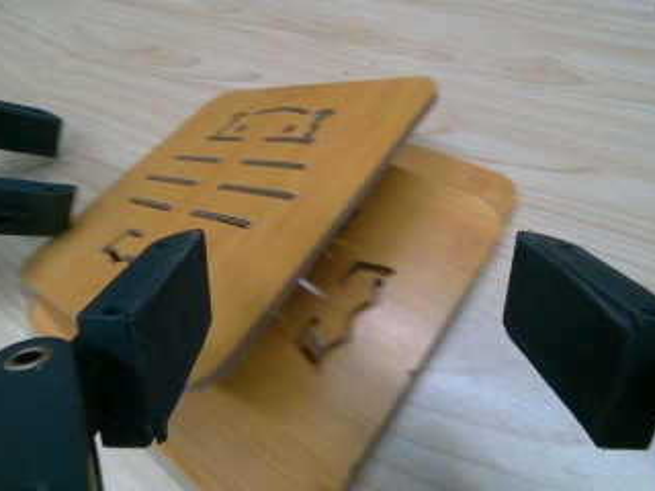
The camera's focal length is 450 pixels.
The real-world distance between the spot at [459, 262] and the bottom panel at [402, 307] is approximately 1.1 inches.
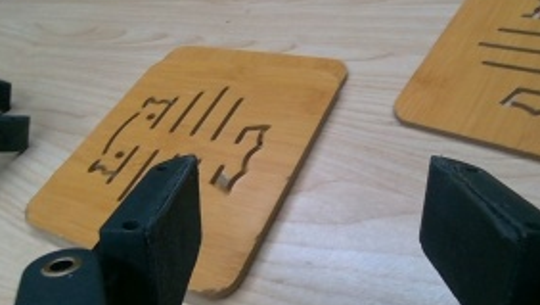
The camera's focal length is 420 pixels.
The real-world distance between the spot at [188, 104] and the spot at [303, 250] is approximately 4.8 inches.
